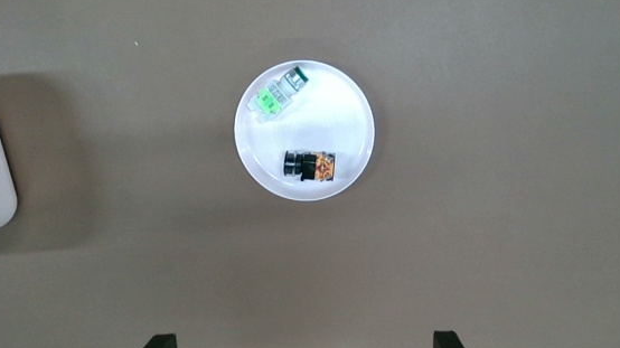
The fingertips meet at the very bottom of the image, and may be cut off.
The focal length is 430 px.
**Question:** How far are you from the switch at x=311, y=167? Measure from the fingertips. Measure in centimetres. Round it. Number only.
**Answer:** 41

